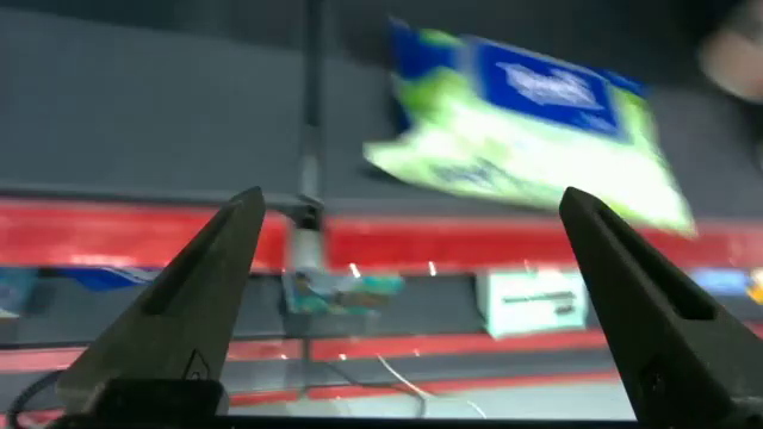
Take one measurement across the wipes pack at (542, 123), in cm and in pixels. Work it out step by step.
Physical span ≈ 10.0 cm
Edges: (525, 204), (557, 59)
Span in pixels = √((557 − 525)² + (204 − 59)²) = 148 px
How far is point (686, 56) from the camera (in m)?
0.404
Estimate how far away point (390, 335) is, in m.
0.636
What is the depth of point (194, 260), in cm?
9.0
